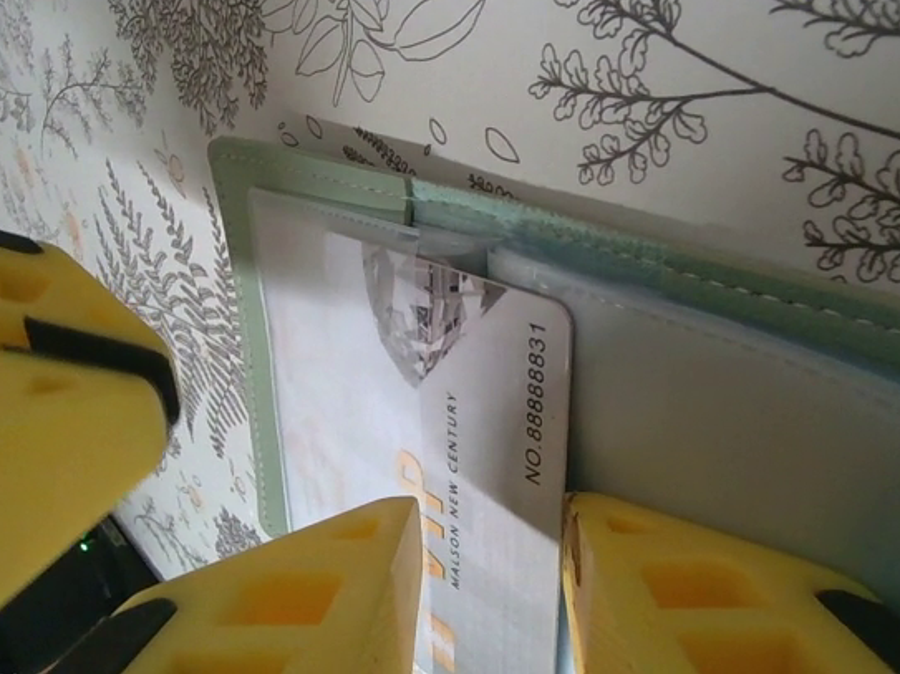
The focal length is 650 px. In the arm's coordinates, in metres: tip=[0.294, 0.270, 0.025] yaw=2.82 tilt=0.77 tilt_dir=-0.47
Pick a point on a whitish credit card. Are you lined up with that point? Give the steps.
Whitish credit card: pixel (450, 398)
Spot straight below the gripper: (517, 508)
Error right in the image ≈ -0.013 m
Error up in the image ≈ 0.014 m
Image right, in the arm's axes = (cos(yaw), sin(yaw)) = (cos(2.82), sin(2.82)) = (-0.949, 0.316)
Image up, in the arm's axes = (-sin(yaw), cos(yaw)) = (-0.316, -0.949)
Move = error right * image right + error up * image up = -0.013 * (-0.949, 0.316) + 0.014 * (-0.316, -0.949) = (0.008, -0.017) m
Goal = tip + move = (0.294, 0.270) + (0.008, -0.017) = (0.302, 0.253) m
Distance to move = sqrt(0.008^2 + (-0.017)^2) = 0.019 m
Lined up (within 0.02 m)? 0.019 < 0.02, so yes
